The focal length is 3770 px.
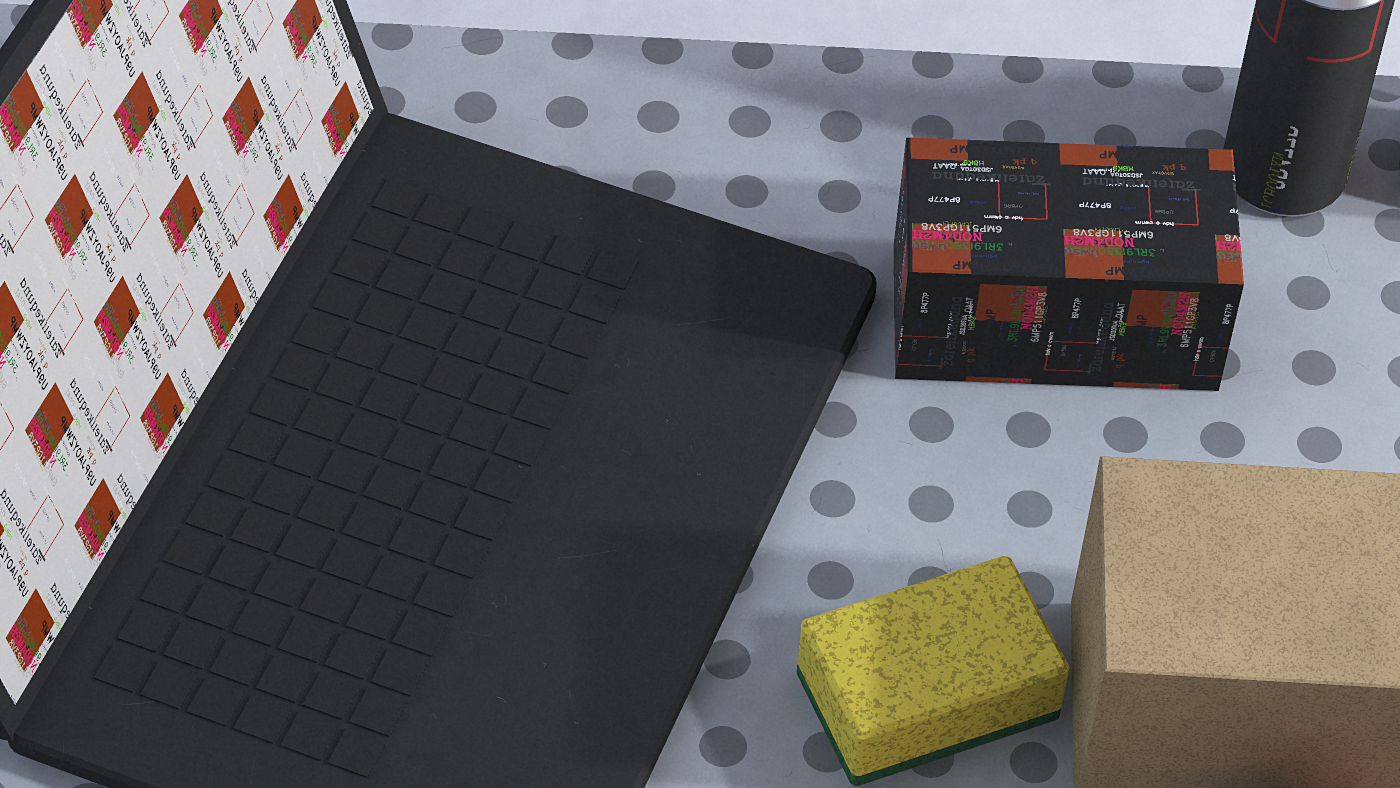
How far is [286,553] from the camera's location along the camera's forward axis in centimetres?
143.2

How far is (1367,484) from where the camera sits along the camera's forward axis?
1.365 meters

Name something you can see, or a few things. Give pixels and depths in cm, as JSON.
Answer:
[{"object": "sponge", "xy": [931, 670], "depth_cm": 138.3}]

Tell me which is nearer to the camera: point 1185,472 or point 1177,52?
point 1185,472

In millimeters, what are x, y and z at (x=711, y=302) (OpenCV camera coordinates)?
(5, -37, 1514)

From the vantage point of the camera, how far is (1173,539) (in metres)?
1.347

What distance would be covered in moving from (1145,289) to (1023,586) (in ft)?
0.438

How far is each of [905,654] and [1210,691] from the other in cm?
12.3

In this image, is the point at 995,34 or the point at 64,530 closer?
the point at 64,530

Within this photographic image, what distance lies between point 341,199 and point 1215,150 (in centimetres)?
35.4

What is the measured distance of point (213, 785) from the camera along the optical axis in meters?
1.371

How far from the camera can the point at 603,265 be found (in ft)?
4.993

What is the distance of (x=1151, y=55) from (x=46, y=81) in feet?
4.458

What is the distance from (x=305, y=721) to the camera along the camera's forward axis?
138.8cm

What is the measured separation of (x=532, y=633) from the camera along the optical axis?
141.5 centimetres

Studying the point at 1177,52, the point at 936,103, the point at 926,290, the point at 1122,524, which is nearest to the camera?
the point at 1122,524

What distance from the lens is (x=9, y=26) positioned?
160.7cm

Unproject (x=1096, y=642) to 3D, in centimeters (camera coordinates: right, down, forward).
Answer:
(14.1, 8.9, 134.5)
